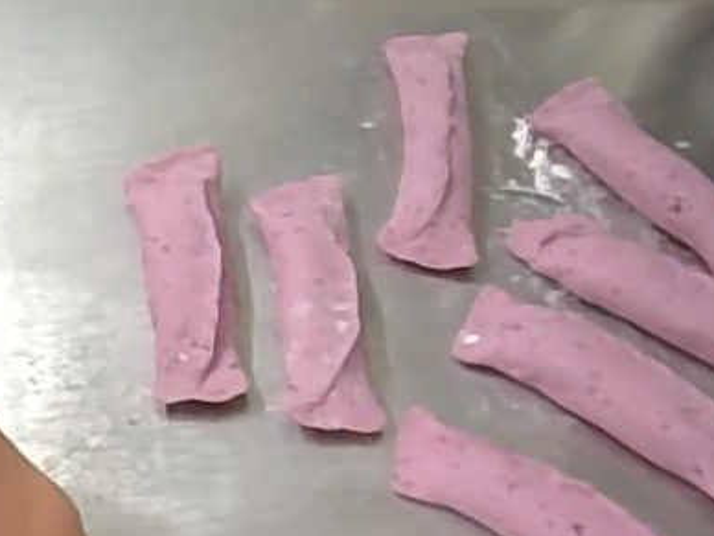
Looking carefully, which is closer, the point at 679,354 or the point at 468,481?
the point at 468,481

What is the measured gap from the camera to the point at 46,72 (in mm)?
591

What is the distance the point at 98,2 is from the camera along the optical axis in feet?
2.070

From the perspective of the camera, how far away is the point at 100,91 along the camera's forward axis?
58.5 cm

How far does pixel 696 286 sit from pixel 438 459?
16.0 centimetres

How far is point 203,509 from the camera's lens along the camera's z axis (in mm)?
472

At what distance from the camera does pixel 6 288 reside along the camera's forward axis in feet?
1.710

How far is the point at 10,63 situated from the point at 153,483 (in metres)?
0.277

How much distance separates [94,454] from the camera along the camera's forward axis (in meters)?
0.482

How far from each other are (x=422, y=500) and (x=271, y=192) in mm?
180

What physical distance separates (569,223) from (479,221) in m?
0.049

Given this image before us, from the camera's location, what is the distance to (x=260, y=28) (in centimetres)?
62.7

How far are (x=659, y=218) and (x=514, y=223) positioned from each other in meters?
0.076

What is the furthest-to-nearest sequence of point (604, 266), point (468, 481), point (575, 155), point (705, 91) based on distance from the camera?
point (705, 91)
point (575, 155)
point (604, 266)
point (468, 481)

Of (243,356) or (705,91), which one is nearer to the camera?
(243,356)

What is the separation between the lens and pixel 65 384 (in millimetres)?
497

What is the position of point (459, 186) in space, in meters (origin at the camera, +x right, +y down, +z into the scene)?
(0.054, -0.043, 0.548)

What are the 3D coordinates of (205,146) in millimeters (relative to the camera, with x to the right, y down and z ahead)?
(-82, -66, 547)

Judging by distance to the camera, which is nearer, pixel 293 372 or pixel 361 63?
pixel 293 372

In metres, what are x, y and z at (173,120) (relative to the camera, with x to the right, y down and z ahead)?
(-0.105, -0.084, 0.579)

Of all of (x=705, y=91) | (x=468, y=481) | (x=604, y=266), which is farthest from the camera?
(x=705, y=91)

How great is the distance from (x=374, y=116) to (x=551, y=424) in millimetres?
205

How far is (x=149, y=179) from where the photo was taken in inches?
21.27
